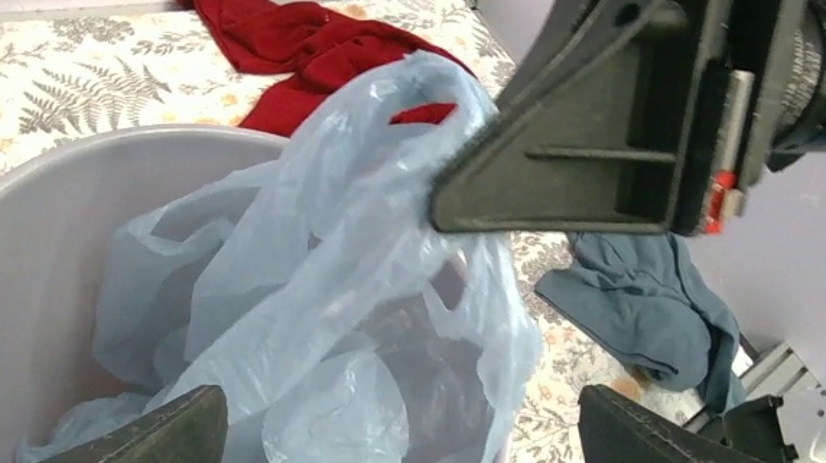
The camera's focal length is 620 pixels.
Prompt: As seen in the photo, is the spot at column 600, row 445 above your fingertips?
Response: no

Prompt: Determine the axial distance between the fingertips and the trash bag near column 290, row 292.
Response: 0.052 metres

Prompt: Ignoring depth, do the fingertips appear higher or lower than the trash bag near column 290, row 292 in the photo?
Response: lower

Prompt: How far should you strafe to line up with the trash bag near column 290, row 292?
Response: left by 0.038 metres

